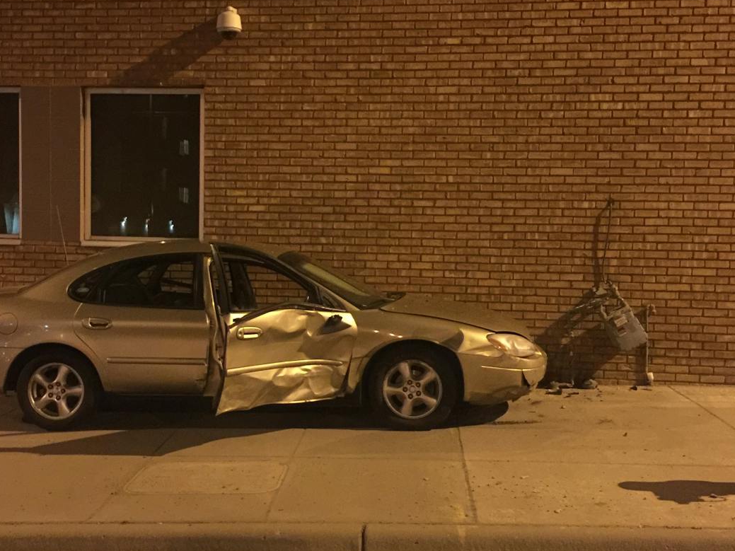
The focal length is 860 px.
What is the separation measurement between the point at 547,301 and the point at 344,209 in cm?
231

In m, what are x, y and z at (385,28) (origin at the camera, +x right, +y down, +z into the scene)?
(0.18, -2.54, 8.91)

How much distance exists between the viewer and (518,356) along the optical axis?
7.16 meters

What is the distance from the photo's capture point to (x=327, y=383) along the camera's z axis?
23.1 ft

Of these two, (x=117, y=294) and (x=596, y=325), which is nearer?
(x=117, y=294)

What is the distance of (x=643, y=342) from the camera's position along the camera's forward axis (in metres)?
8.46

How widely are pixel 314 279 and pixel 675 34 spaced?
4503 millimetres

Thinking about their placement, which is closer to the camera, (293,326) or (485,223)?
(293,326)

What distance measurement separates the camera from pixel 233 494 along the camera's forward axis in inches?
222

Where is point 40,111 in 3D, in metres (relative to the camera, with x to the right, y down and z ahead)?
(-3.54, -1.78, 9.24)

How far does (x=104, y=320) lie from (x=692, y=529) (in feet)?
15.4

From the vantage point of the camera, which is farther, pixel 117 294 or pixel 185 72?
pixel 185 72

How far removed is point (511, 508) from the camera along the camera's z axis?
17.6 feet

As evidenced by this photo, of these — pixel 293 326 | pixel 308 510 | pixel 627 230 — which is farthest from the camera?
pixel 627 230

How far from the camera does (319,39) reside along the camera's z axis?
8970 mm

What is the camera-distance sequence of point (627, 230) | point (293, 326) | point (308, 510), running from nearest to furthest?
point (308, 510)
point (293, 326)
point (627, 230)

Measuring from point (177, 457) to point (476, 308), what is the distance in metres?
3.11

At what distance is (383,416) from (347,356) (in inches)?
24.0

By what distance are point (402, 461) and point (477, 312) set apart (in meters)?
1.91

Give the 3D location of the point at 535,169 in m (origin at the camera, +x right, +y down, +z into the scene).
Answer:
(1.71, -1.08, 8.85)

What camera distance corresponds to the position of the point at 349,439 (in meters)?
6.93

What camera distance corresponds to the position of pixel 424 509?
5337 mm

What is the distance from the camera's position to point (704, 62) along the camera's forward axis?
8.67 meters
